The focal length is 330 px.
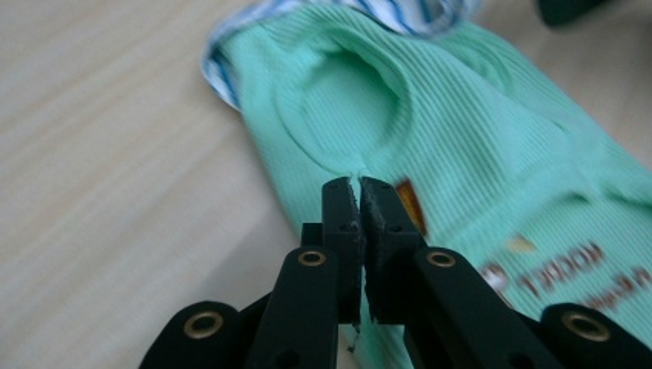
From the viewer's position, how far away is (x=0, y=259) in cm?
13.0

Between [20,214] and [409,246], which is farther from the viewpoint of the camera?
[20,214]

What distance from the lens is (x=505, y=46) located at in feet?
0.572

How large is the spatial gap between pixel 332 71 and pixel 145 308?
0.429ft

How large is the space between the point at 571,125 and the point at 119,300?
0.701 feet

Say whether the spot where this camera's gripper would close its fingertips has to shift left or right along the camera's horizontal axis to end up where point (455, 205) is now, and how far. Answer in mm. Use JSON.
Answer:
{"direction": "right", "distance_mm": 36}

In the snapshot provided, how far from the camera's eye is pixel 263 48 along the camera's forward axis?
154 millimetres

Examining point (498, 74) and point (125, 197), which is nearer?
point (125, 197)

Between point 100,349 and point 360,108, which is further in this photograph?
point 360,108

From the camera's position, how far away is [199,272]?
133 mm

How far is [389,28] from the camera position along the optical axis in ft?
0.520

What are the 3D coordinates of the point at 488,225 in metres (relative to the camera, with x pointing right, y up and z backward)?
(0.056, -0.014, -0.115)

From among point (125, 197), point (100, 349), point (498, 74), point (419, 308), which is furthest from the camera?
point (498, 74)

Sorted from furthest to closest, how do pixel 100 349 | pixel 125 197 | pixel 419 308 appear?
pixel 125 197, pixel 100 349, pixel 419 308

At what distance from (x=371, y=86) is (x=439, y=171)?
0.058 metres

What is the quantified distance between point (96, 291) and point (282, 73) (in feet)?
0.385

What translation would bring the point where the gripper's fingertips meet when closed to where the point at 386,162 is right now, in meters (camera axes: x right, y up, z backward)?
(0.014, 0.016, -0.017)

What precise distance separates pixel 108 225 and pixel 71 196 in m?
0.022

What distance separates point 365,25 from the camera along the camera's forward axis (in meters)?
0.151

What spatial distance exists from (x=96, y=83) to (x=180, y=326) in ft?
0.525

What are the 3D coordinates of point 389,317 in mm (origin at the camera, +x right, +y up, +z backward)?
(14, -30, -76)

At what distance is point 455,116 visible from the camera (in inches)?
5.06

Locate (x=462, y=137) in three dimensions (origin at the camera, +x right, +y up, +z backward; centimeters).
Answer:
(5.1, 1.8, -12.5)

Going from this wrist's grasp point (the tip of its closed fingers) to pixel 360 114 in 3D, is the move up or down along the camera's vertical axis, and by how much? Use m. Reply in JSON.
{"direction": "up", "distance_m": 0.039}

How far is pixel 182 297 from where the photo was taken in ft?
0.424

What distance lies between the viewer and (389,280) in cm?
7.5

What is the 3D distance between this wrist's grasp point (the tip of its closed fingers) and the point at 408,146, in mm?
35
